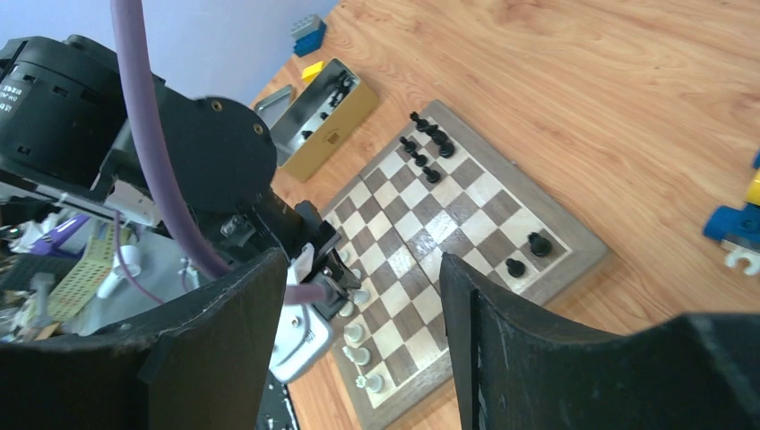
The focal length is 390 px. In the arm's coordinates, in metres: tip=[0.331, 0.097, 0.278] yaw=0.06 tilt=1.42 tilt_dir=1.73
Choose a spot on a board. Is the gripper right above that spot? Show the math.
Board: at (404, 219)
Where the gripper would land: (531, 354)
Gap right in the image: about -0.110 m
Gap up in the image: about 0.158 m
Image right, in the arm's axes = (cos(yaw), sin(yaw)) = (cos(0.06), sin(0.06)) = (0.998, 0.060)
Image up, in the arm's axes = (-sin(yaw), cos(yaw)) = (-0.060, 0.998)
Move = gap right * image right + gap up * image up = -0.110 * (0.998, 0.060) + 0.158 * (-0.060, 0.998) = (-0.119, 0.151) m
New position = tip + move = (0.331, 0.097) + (-0.119, 0.151) = (0.212, 0.248) m
Distance to move = sqrt((-0.119)^2 + 0.151^2) = 0.192 m
Lined up (within 0.02 m)? 0.192 >= 0.02, so no
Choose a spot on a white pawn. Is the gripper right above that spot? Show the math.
White pawn: at (370, 382)
Where the gripper would land: (531, 354)
Gap right in the image: about -0.154 m
Gap up in the image: about -0.017 m
Image right, in the arm's axes = (cos(yaw), sin(yaw)) = (cos(0.06), sin(0.06)) = (0.998, 0.060)
Image up, in the arm's axes = (-sin(yaw), cos(yaw)) = (-0.060, 0.998)
Move = gap right * image right + gap up * image up = -0.154 * (0.998, 0.060) + (-0.017) * (-0.060, 0.998) = (-0.153, -0.026) m
New position = tip + move = (0.331, 0.097) + (-0.153, -0.026) = (0.178, 0.071) m
Distance to move = sqrt((-0.153)^2 + (-0.026)^2) = 0.155 m
Lined up (within 0.02 m)? 0.155 >= 0.02, so no
